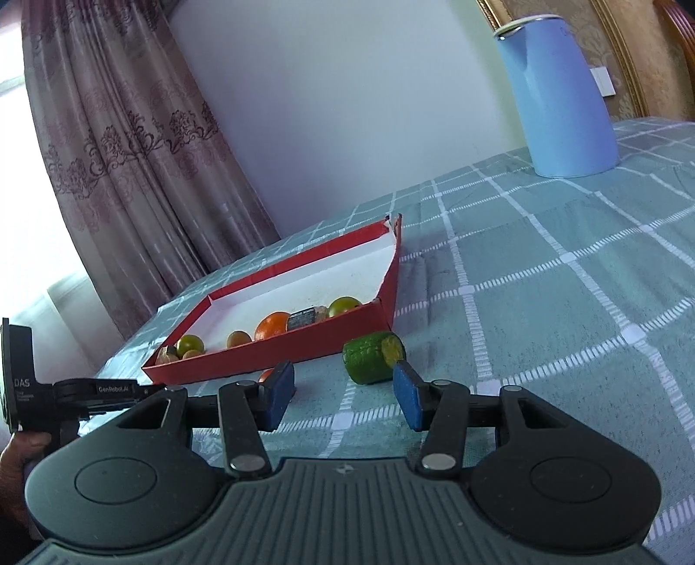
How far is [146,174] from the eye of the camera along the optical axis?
1.02m

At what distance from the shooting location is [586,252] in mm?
205

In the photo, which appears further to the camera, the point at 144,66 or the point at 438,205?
the point at 144,66

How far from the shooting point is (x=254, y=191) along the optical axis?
4.790 ft

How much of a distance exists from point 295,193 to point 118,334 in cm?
92.9

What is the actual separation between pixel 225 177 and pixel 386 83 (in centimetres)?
83.7

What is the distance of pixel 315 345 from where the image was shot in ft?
0.83

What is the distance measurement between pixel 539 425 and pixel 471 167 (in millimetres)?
651

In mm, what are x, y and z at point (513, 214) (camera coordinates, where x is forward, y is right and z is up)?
(327, 192, 85)

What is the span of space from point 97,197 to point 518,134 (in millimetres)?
1483

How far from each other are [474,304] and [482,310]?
0.01 meters

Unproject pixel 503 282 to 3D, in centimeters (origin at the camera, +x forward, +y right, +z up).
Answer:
(23.1, 12.4, 0.6)

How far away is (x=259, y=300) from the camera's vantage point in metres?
0.45

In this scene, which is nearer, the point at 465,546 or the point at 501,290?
the point at 465,546

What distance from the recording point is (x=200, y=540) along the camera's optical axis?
3.5 centimetres

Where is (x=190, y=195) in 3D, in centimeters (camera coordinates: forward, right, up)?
(115.5, -60.7, 37.1)

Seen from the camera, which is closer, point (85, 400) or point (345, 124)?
point (85, 400)

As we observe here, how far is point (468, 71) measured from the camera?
2.707ft

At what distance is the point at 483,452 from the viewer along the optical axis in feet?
0.37

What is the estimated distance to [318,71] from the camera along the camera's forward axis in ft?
3.38

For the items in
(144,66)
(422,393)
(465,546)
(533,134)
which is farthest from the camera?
(144,66)

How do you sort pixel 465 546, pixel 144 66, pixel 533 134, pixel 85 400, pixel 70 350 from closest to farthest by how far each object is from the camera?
pixel 465 546 < pixel 85 400 < pixel 533 134 < pixel 70 350 < pixel 144 66

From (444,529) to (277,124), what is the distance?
4.663ft
